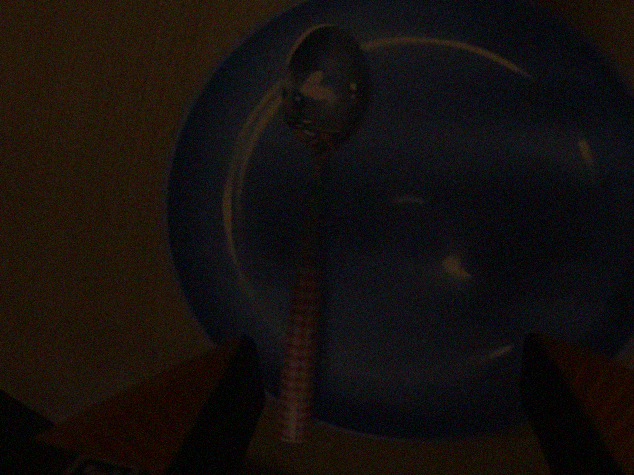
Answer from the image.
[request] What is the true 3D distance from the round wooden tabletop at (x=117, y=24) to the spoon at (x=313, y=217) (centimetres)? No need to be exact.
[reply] about 17 cm
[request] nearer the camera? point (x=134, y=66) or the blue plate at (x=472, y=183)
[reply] the blue plate at (x=472, y=183)
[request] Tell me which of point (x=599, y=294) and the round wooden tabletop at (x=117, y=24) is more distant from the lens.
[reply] the round wooden tabletop at (x=117, y=24)
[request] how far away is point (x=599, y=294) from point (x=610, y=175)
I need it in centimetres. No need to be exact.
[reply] about 5 cm
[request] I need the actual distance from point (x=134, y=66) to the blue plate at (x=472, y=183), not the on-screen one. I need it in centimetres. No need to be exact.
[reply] about 19 cm
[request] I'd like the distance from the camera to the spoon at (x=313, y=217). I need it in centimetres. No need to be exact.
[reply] about 22 cm
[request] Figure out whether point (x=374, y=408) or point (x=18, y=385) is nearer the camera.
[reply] point (x=374, y=408)
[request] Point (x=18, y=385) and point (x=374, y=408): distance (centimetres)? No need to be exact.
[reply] about 30 cm
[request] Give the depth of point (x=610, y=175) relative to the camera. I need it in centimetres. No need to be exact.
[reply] about 18 cm
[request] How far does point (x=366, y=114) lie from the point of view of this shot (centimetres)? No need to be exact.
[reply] about 21 cm
